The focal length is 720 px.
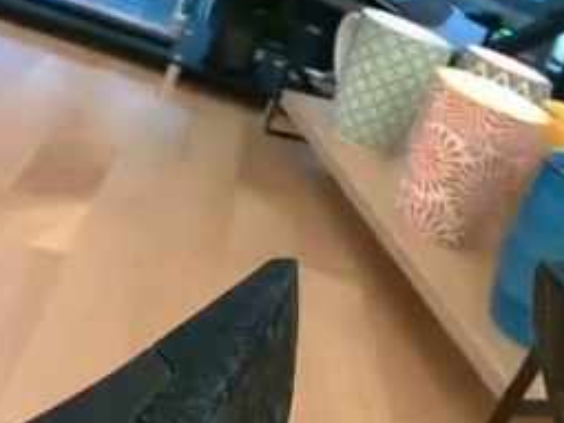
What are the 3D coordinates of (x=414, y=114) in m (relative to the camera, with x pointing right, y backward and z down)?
(0.113, -0.595, -0.083)

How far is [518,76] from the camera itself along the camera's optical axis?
0.608m

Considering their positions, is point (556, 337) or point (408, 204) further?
point (408, 204)

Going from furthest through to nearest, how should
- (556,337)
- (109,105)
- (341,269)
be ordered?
(109,105), (341,269), (556,337)

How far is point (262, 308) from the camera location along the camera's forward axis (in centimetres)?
8.8

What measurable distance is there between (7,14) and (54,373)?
0.524 m

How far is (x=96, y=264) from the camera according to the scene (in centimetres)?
41.6

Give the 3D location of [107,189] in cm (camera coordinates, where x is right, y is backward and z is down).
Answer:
(-11.6, -49.6, -1.6)

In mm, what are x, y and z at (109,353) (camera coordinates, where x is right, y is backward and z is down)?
(-81, -355, 67)

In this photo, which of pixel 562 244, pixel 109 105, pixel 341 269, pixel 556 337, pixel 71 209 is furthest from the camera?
pixel 109 105

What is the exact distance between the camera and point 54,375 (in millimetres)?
330

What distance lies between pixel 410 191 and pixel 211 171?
0.164m

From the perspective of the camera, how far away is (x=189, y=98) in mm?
711

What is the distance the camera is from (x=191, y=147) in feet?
1.982

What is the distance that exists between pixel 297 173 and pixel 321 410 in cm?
29.9

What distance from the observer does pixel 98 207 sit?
47.0cm

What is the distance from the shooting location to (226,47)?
72.5 cm

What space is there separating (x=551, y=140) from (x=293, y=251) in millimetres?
200

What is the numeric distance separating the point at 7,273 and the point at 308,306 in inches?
6.85

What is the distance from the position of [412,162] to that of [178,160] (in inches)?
7.35

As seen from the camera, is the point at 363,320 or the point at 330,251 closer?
the point at 363,320

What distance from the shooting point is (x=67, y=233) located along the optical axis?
1.421ft
